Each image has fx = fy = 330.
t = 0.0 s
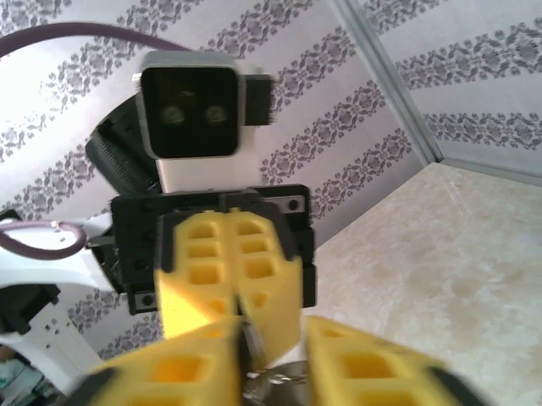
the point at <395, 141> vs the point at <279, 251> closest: the point at <279, 251>
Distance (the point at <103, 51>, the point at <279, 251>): 73 centimeters
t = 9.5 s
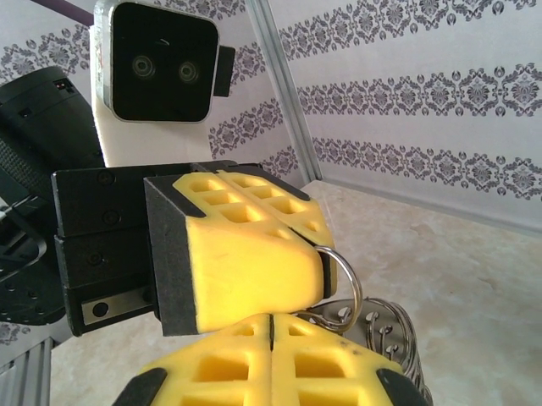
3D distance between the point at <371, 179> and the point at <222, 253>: 72 centimeters
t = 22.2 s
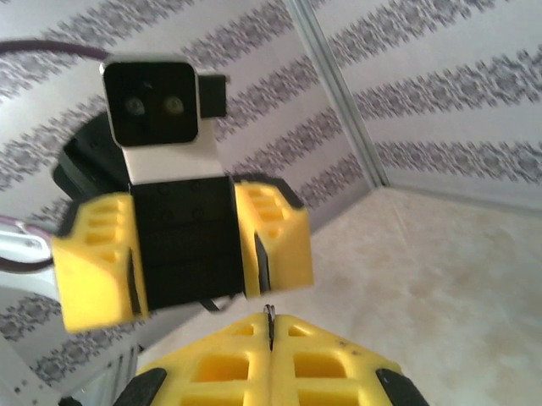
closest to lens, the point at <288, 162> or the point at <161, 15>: the point at <161, 15>
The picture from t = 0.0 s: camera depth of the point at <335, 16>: 71 centimeters
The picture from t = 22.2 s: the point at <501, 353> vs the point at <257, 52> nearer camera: the point at <501, 353>
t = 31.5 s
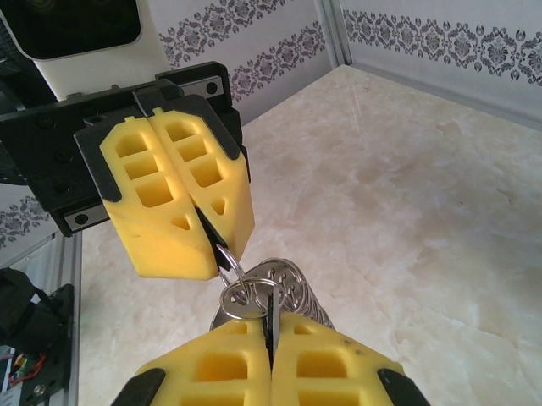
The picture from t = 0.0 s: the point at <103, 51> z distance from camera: 67 centimeters
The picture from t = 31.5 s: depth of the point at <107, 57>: 14 centimeters
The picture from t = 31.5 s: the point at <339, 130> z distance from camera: 61 centimeters
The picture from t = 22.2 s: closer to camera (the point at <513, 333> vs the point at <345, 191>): the point at <513, 333>
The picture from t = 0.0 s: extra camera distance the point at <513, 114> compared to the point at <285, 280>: 40 centimeters
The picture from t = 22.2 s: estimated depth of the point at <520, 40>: 42 centimeters
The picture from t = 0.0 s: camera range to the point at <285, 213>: 18 centimeters
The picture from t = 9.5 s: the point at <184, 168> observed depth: 15 centimeters
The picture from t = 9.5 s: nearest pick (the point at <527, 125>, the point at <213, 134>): the point at <527, 125>
